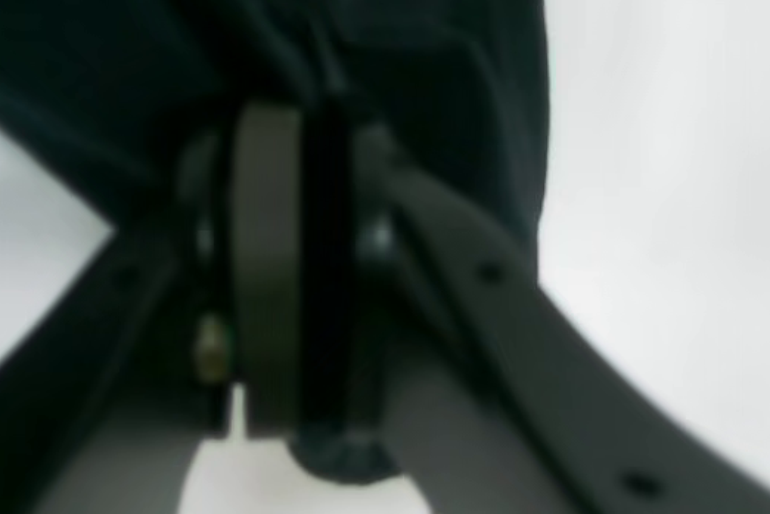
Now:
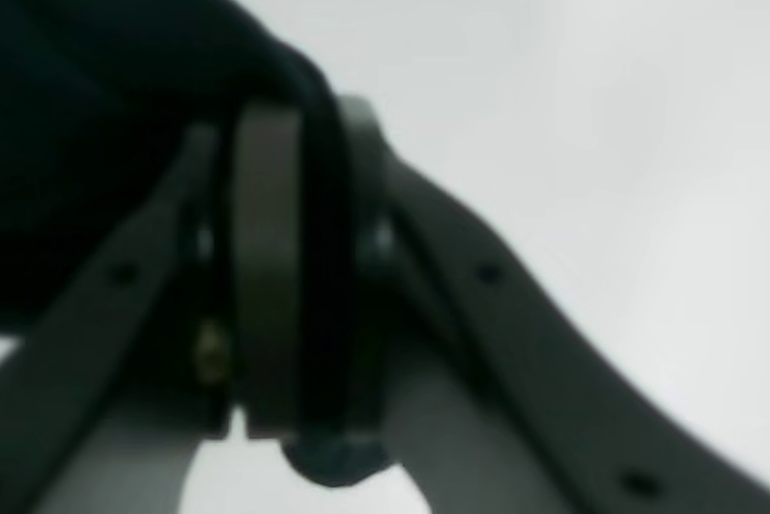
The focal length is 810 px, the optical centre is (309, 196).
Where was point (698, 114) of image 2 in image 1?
out of view
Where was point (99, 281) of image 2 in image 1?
on the gripper
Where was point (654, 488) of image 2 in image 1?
on the gripper
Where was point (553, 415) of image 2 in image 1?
on the gripper
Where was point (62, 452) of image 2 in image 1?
on the gripper
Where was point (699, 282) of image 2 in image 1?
out of view
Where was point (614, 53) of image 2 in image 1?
out of view
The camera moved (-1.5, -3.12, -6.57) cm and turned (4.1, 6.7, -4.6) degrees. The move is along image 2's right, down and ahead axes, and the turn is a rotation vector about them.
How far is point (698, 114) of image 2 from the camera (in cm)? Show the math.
In image 1: out of view, so can't triangulate
Depth: about 33.0 cm
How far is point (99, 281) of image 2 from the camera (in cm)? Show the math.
In image 1: it moves with the camera, so can't triangulate
Depth: about 8.4 cm
